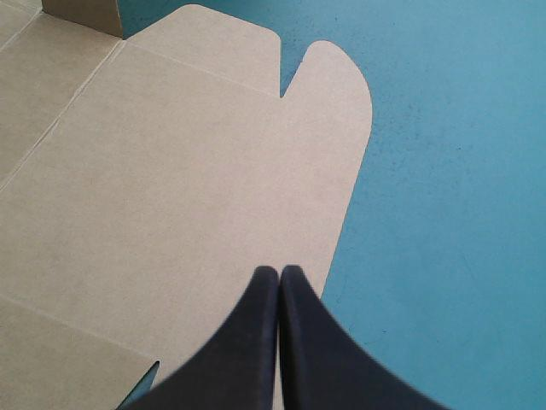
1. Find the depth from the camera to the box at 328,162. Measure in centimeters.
about 42.0 cm
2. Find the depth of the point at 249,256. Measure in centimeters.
about 35.8 cm
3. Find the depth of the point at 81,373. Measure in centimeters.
about 29.6 cm
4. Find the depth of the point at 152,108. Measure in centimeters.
about 41.9 cm
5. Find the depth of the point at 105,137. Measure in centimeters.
about 39.4 cm
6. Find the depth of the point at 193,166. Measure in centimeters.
about 39.4 cm
